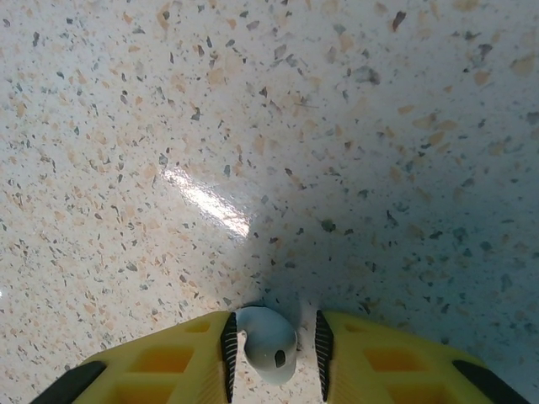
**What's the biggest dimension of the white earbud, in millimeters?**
~23 millimetres

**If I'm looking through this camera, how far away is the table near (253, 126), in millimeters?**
~84 millimetres

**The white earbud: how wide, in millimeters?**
~15 millimetres

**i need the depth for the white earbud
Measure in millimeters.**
~87 millimetres

